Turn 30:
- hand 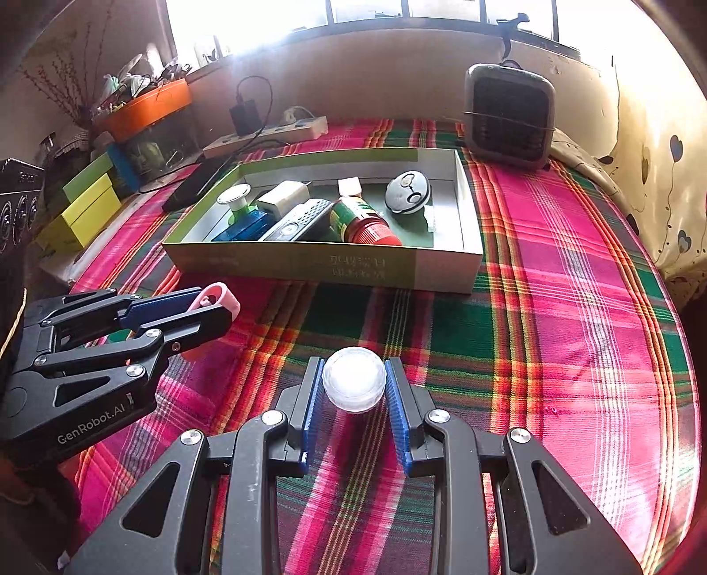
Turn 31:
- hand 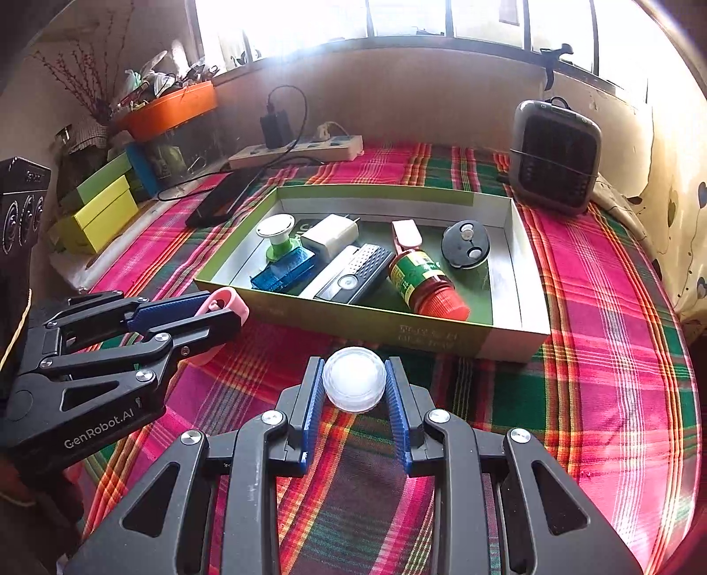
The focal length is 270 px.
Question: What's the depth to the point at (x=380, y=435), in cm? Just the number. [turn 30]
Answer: 11.6

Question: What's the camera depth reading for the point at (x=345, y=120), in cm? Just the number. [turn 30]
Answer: 45.9

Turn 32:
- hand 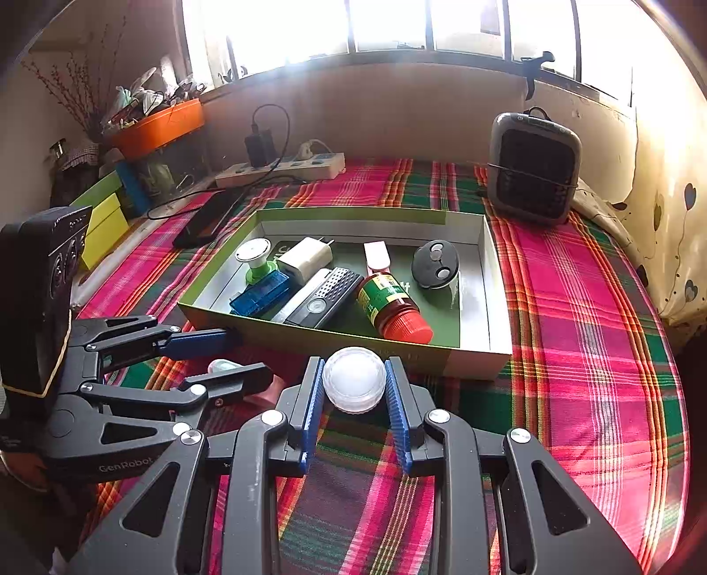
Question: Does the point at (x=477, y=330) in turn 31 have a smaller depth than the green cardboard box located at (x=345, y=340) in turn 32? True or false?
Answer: true

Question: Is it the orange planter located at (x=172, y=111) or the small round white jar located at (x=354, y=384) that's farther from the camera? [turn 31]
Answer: orange planter

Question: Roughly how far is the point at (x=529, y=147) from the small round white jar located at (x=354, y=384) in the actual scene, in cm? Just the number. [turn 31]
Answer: 31.9

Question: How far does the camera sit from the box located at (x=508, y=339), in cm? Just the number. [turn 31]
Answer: 13.1

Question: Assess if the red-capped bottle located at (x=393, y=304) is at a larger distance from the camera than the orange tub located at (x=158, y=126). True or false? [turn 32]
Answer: false

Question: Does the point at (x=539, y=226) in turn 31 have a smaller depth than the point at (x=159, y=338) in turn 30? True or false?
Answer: false

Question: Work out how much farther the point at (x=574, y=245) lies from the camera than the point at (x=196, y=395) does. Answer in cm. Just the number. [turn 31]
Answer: 6.1

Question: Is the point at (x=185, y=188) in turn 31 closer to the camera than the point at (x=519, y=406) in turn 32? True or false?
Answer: false

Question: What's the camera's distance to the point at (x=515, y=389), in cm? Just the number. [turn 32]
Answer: 14.8

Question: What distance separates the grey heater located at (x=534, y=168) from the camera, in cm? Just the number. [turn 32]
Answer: 23.6

